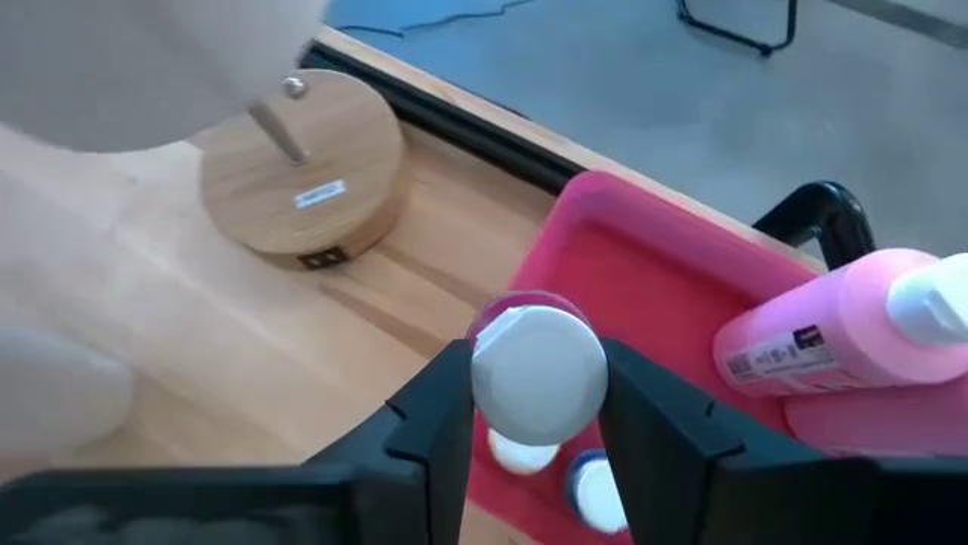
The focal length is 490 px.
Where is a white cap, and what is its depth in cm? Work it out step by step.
Position in the image: (929, 289)
Edges: (927, 265), (927, 344)
Size in pixels = 344 − 265 = 79 px
True size ≈ 2.7 cm
Distance from the camera = focal length × true size / size in pixels = 490 × 2.7 / 79 = 16.7 cm
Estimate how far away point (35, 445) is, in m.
0.261
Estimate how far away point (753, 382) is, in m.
0.262
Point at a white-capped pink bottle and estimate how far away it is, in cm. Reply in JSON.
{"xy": [865, 330], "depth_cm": 17.5}
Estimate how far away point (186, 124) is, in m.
0.170
